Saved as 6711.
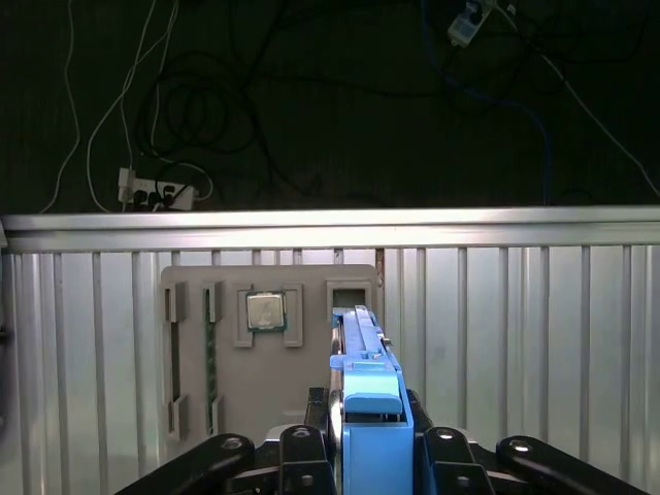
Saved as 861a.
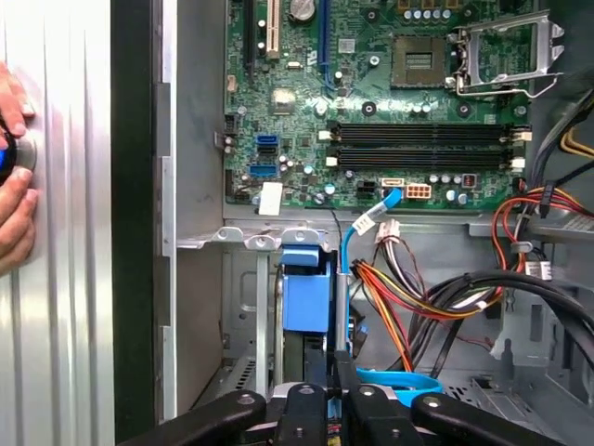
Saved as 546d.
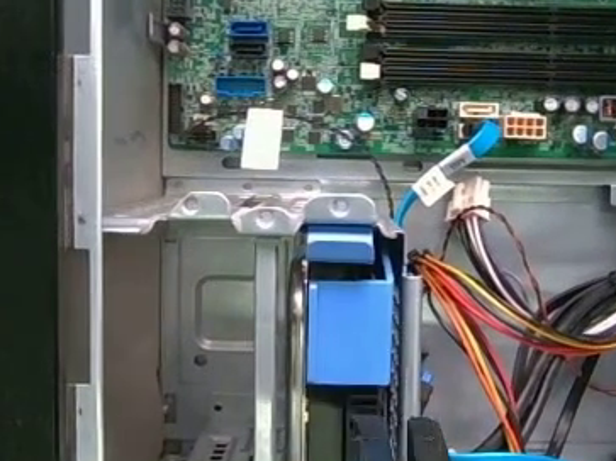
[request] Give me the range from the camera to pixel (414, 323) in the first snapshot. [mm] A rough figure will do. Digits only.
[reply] 397
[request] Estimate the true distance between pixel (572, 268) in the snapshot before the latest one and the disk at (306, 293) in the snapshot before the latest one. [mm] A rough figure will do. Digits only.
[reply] 186
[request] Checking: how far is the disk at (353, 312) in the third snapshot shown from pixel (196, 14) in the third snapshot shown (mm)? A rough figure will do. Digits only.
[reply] 187
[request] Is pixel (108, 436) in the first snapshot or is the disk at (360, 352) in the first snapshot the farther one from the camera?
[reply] pixel (108, 436) in the first snapshot
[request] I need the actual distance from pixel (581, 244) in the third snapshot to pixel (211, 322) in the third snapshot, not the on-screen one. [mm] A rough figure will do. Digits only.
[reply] 183
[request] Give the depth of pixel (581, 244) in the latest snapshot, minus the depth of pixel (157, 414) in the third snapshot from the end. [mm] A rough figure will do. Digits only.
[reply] -85
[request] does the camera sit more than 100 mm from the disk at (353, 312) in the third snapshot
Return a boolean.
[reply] True
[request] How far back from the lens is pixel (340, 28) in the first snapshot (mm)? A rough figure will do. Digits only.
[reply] 1195
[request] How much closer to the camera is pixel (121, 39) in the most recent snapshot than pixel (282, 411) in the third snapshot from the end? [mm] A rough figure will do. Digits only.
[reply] 141
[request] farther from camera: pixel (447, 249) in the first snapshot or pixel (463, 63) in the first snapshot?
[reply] pixel (463, 63) in the first snapshot
